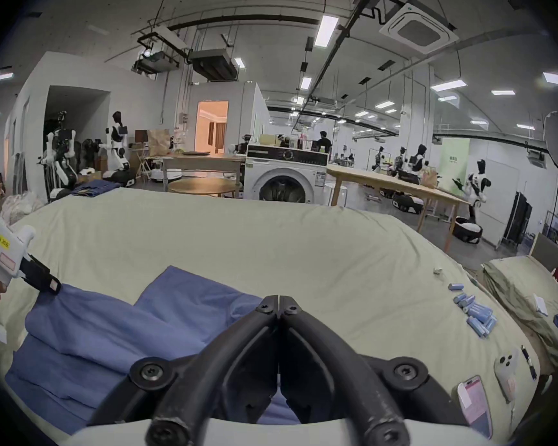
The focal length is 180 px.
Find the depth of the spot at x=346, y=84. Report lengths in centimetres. 648.0
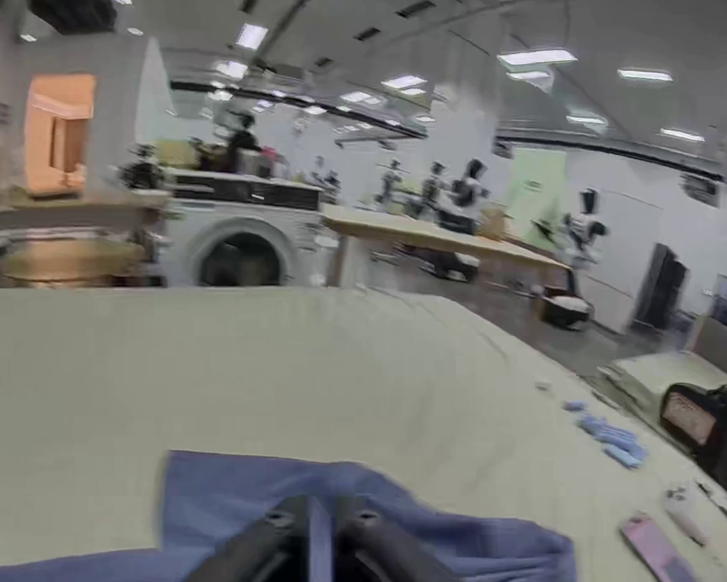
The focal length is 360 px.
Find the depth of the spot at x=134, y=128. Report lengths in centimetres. 461.2
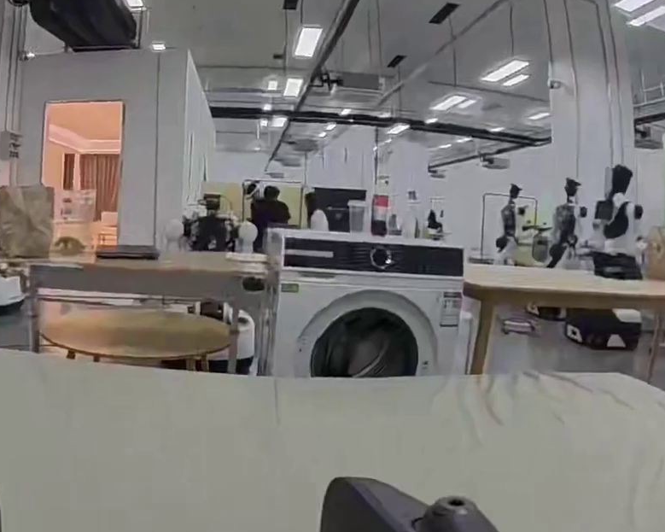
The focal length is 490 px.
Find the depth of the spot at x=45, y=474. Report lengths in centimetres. 46.2
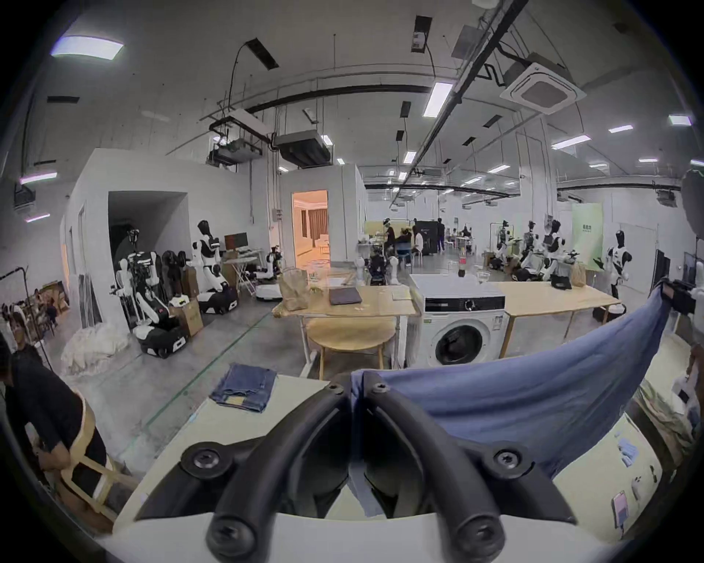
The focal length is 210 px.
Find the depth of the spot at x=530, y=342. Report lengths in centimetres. 188.9
